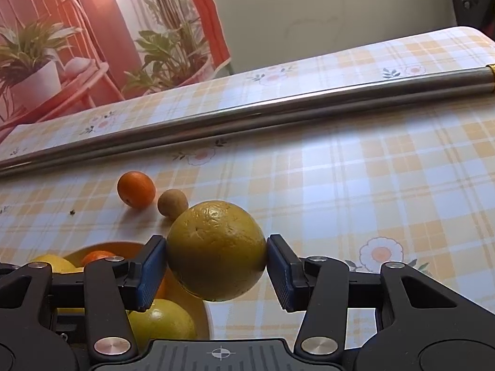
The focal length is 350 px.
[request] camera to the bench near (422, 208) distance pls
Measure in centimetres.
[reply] Approximately 23.0 centimetres
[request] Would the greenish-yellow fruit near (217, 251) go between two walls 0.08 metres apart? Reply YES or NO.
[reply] YES
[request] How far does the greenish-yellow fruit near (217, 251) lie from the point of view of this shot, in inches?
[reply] Approximately 4.7 inches
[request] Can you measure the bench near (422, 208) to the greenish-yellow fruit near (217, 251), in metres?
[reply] Approximately 0.188 metres
